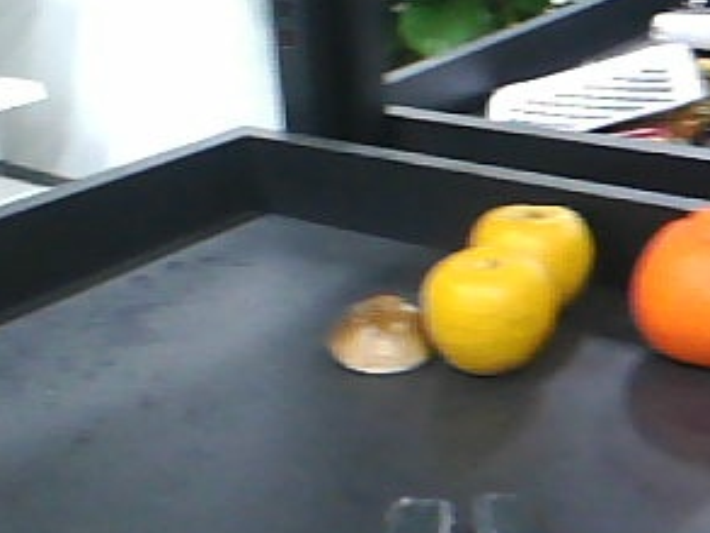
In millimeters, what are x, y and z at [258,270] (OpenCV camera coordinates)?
(-74, 3, 923)

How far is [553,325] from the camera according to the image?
791 mm

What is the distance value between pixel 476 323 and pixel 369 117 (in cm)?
38.3

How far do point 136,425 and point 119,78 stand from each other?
210.8 centimetres

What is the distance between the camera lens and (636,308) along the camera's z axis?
73.1 cm

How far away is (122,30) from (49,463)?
209.4 centimetres

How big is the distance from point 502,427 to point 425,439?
0.146 feet

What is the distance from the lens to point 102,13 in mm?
2675

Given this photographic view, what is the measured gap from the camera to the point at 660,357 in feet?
2.421

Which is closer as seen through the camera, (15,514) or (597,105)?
(15,514)

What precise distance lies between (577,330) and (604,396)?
0.294 feet

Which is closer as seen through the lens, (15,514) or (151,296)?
(15,514)

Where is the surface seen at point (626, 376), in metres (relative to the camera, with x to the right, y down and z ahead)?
(0.164, 0.067, 0.718)

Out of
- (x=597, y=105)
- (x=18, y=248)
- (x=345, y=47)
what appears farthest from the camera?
(x=597, y=105)

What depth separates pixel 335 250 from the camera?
3.134ft

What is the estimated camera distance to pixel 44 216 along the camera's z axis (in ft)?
2.954

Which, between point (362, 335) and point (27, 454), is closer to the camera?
point (27, 454)

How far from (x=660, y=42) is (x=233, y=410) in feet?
3.158

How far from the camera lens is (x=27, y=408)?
0.745 meters

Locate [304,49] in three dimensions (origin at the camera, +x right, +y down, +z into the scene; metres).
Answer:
(-0.042, -0.178, 0.999)

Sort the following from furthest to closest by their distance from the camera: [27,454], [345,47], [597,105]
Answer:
[597,105]
[345,47]
[27,454]

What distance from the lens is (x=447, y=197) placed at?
919mm

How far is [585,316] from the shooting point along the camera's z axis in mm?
803
